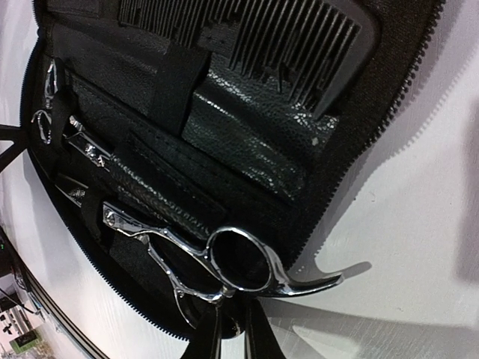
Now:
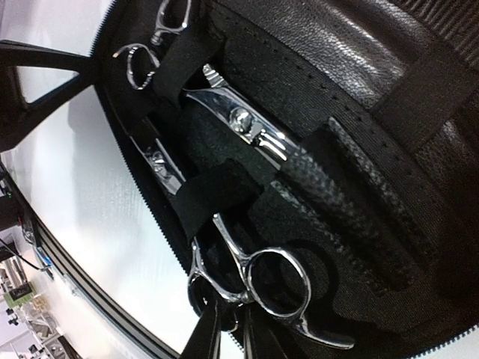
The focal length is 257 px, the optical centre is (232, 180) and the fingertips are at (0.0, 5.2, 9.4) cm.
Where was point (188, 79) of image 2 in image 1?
[63, 129]
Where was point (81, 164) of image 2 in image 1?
[37, 211]
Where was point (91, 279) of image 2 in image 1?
[66, 316]
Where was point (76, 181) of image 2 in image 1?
[38, 226]
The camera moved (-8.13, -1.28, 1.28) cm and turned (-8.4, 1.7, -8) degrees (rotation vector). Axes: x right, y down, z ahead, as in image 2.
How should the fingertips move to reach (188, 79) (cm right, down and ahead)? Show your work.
In image 1: (63, 129)
Lens distortion: too large to triangulate
Depth by eye ≈ 10.4 cm
Right of the camera ≈ -1.9 cm
Down from the camera ≈ -4.3 cm
From the fingertips = (right, down, depth) − fingertips = (-1.9, -4.3, 10.4) − (0.0, 5.2, 9.4) = (-1.9, -9.5, 1.0) cm
Would closing now pinch that exact spot? no
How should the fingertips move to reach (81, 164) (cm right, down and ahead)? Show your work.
In image 1: (37, 211)
Lens distortion: too large to triangulate
Depth by eye ≈ 19.6 cm
Right of the camera ≈ -13.2 cm
Down from the camera ≈ -1.4 cm
From the fingertips = (right, down, depth) − fingertips = (-13.2, -1.4, 19.6) − (0.0, 5.2, 9.4) = (-13.2, -6.6, 10.2) cm
Would closing now pinch that exact spot? no
